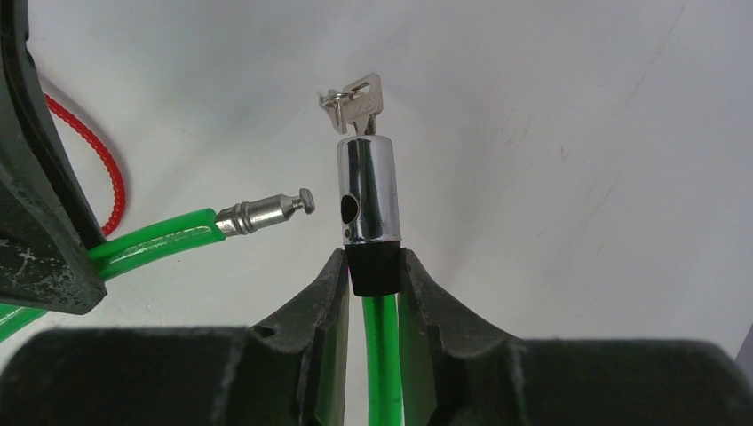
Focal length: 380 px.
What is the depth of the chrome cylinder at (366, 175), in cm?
13.8
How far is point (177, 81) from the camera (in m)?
0.23
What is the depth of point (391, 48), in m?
0.26
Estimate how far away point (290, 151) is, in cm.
24.2
